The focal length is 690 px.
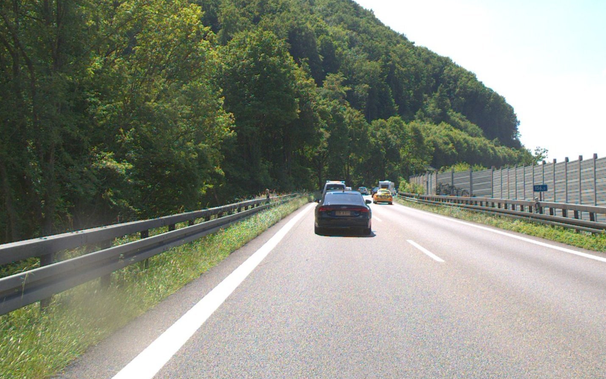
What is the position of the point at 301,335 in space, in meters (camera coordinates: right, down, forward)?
(-0.01, 1.45, 7.20)

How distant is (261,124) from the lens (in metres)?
72.6

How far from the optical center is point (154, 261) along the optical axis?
11338 mm

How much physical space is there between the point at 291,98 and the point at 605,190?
1790 inches

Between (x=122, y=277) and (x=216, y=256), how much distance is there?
3184 mm

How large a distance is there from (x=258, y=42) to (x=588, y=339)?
220 ft

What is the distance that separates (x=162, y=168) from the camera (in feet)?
89.0

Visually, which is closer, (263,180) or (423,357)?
(423,357)

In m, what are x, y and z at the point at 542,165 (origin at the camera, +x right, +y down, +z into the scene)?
(14.32, -1.40, 40.25)

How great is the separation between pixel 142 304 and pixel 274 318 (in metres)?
1.61

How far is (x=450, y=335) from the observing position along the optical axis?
23.7 ft

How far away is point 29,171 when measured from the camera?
17977 millimetres

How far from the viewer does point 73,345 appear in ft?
20.3

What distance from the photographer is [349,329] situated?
749 cm

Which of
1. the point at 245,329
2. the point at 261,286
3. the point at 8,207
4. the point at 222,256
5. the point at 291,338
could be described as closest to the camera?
the point at 291,338

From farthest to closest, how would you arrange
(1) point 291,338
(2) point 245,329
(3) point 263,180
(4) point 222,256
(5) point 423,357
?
1. (3) point 263,180
2. (4) point 222,256
3. (2) point 245,329
4. (1) point 291,338
5. (5) point 423,357

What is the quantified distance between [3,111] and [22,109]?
86 centimetres

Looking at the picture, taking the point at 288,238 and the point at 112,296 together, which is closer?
the point at 112,296

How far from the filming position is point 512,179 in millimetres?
47170

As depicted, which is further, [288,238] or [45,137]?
[288,238]

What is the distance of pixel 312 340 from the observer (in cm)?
700

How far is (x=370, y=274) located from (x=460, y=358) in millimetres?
6043

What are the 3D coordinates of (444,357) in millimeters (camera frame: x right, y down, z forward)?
(1299, 1473, 6227)
